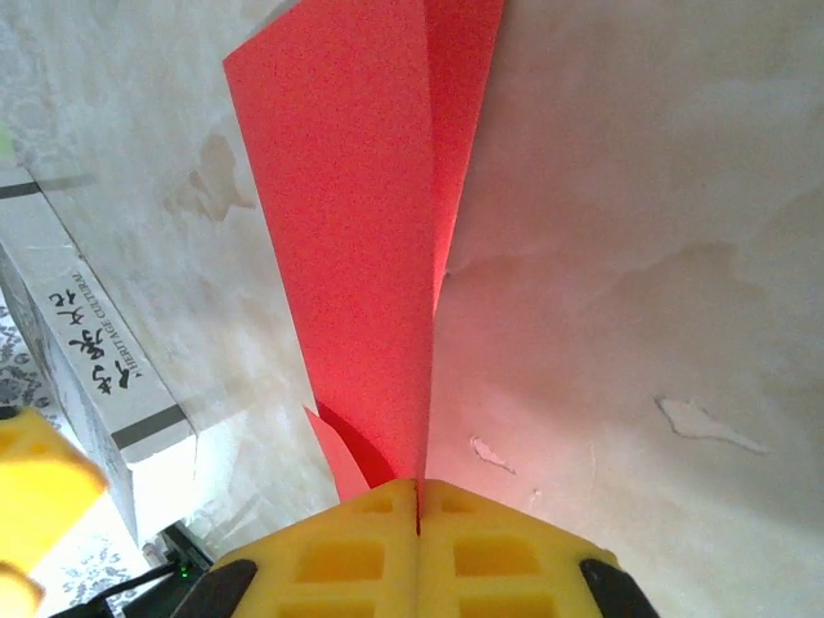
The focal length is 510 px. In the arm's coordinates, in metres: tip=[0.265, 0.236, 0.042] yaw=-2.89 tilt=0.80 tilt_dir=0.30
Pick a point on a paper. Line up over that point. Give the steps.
Paper: pixel (354, 206)
Where the gripper would land: (519, 423)
Offset right in the image: about -0.044 m
Offset up in the image: about 0.041 m
Image right, in the arm's axes = (cos(yaw), sin(yaw)) = (cos(-2.89), sin(-2.89)) = (-0.969, -0.249)
Image up, in the arm's axes = (-sin(yaw), cos(yaw)) = (0.249, -0.969)
Move = offset right * image right + offset up * image up = -0.044 * (-0.969, -0.249) + 0.041 * (0.249, -0.969) = (0.053, -0.029) m
New position = tip + move = (0.265, 0.236) + (0.053, -0.029) = (0.318, 0.207) m
Distance to move = sqrt(0.053^2 + (-0.029)^2) = 0.060 m
Already lined up (within 0.02 m)? 0.060 >= 0.02, so no
